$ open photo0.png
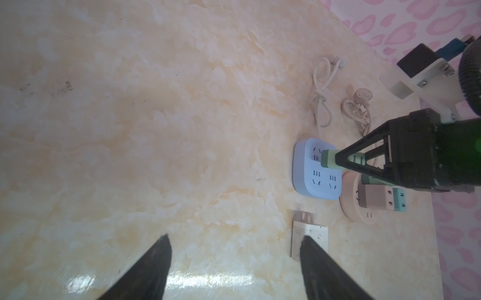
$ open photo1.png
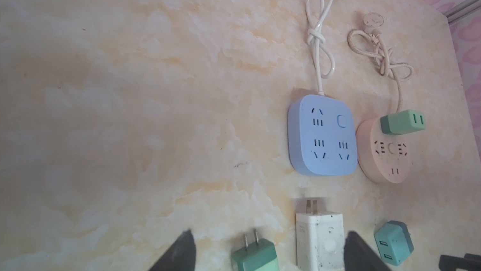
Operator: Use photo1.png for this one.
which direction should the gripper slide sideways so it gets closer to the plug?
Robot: right
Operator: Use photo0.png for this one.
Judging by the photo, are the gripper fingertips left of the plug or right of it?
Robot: left
